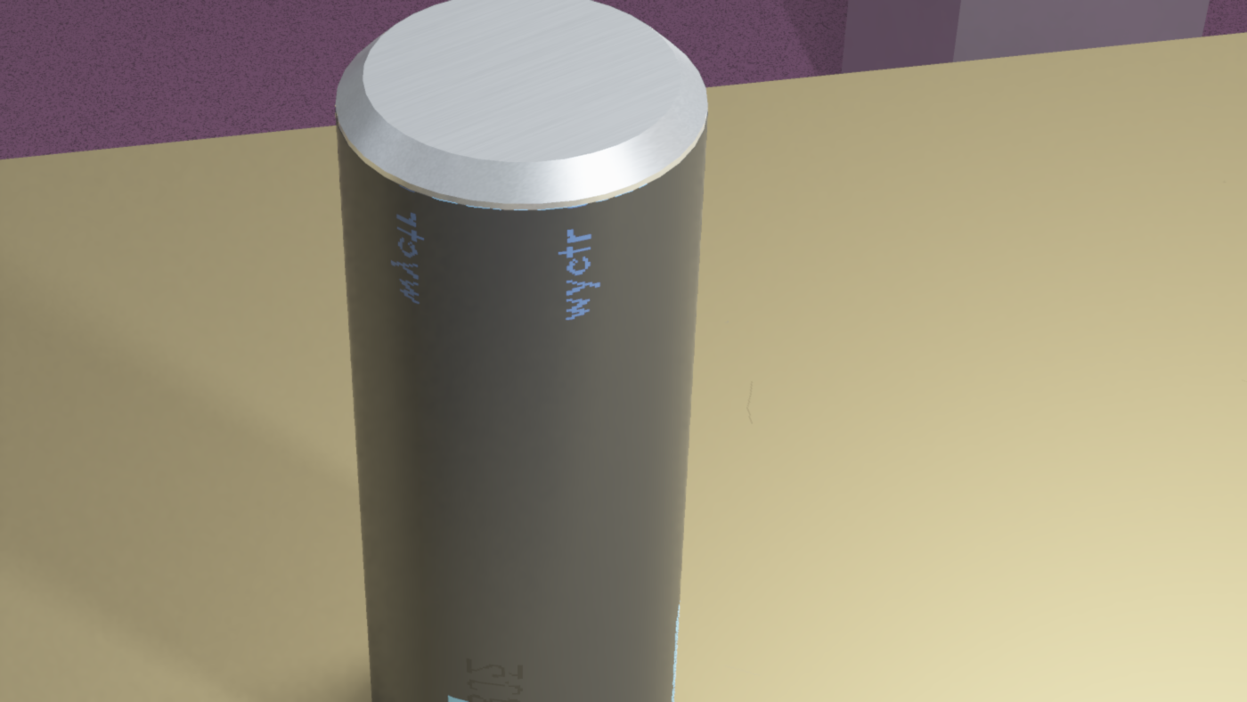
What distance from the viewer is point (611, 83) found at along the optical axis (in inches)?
12.87

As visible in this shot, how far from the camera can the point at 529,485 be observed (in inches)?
13.48

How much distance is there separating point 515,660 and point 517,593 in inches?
0.58

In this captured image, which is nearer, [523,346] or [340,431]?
[523,346]

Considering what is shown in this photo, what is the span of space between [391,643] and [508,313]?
0.262ft

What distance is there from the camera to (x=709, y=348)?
49.5 cm

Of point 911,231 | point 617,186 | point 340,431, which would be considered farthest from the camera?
point 911,231

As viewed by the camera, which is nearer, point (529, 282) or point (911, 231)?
point (529, 282)

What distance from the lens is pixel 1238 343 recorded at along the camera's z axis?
19.73 inches

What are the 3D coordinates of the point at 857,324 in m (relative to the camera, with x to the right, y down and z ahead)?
(0.051, -0.006, 0.503)

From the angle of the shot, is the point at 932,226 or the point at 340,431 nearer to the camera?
the point at 340,431

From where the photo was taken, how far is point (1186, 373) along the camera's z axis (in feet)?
1.616

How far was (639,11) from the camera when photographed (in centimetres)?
227.9

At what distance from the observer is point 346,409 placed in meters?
0.476

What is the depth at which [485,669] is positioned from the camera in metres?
0.368

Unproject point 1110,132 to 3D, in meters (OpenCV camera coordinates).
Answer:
(0.118, -0.053, 0.564)

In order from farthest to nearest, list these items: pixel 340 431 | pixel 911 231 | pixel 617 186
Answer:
pixel 911 231 > pixel 340 431 > pixel 617 186

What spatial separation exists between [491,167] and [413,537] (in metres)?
0.071

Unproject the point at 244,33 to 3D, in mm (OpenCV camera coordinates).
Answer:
(-364, -305, 2228)

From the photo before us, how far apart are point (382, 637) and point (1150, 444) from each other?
17.7cm

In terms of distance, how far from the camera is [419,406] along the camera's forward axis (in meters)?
0.338

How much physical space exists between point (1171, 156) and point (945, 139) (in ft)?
0.178
